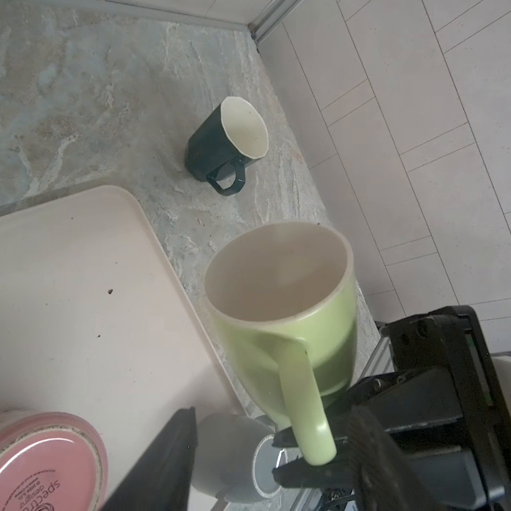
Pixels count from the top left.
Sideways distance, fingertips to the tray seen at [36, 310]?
22.6 centimetres to the left
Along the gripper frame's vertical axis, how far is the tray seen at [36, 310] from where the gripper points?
11.4 centimetres down
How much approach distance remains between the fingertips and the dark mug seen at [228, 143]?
around 35.9 centimetres
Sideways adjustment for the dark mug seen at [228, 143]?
5.2 centimetres to the left
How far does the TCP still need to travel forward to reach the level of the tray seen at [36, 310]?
around 19.5 centimetres
